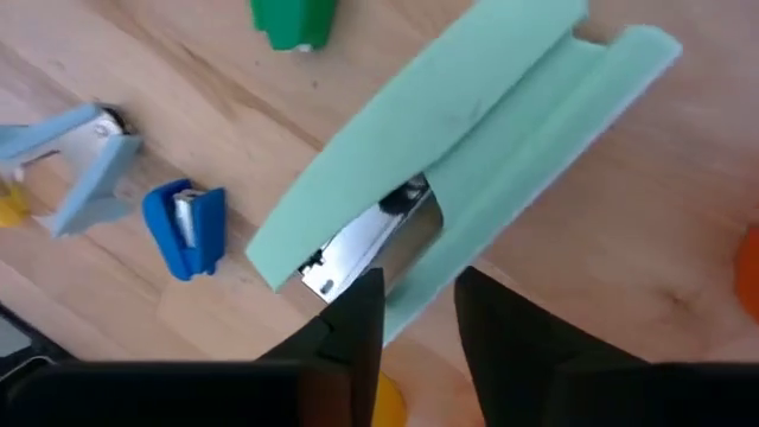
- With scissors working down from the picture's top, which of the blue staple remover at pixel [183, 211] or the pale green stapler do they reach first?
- the pale green stapler
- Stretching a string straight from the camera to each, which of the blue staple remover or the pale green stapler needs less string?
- the pale green stapler
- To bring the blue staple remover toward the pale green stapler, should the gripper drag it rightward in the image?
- yes
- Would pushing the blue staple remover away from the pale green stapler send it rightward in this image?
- no
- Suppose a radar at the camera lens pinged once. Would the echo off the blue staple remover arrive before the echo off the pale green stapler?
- no
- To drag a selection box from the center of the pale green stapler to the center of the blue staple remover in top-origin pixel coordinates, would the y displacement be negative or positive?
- positive
